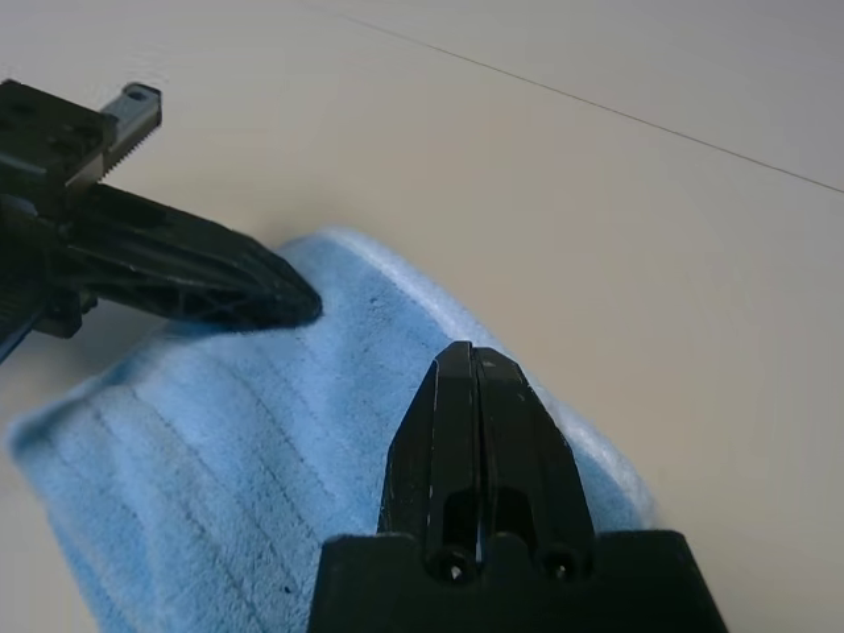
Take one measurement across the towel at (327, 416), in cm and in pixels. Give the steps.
Physical size ~ 14.1 cm
Endpoints: (76, 581), (475, 320)
Size in the image = sqrt((475 - 76)**2 + (581 - 320)**2) = 477 px
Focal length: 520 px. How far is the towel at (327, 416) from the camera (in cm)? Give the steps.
Distance = focal length * physical size / size in the image = 520 * 14.1 / 477 = 15.4 cm
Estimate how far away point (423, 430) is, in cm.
9.4
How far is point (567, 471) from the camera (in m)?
0.083
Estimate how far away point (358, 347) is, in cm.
17.3
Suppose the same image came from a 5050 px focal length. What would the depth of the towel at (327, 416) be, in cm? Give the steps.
Distance = focal length * physical size / size in the image = 5050 * 14.1 / 477 = 149.3 cm
